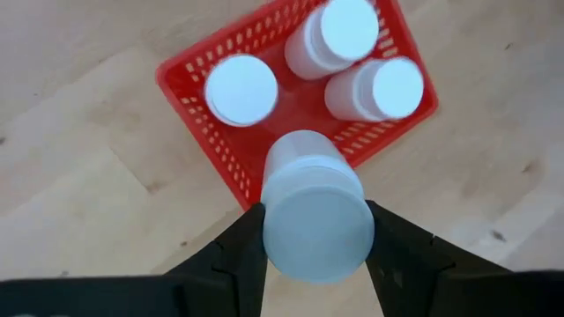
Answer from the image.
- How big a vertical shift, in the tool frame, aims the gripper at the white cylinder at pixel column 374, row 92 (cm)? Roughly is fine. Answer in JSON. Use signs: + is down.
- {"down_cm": -4}
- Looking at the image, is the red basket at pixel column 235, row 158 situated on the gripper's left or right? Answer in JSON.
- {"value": "left"}
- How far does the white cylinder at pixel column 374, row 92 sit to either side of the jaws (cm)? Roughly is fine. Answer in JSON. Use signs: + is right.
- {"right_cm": 4}
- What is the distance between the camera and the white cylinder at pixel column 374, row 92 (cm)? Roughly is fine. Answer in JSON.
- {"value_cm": 17}
